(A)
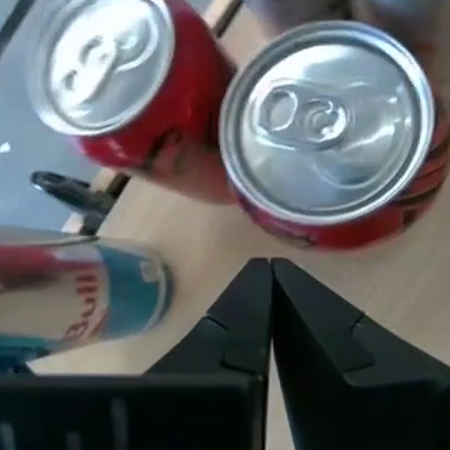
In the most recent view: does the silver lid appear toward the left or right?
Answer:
right
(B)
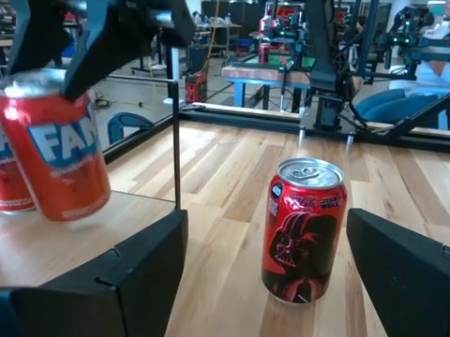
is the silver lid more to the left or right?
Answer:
right
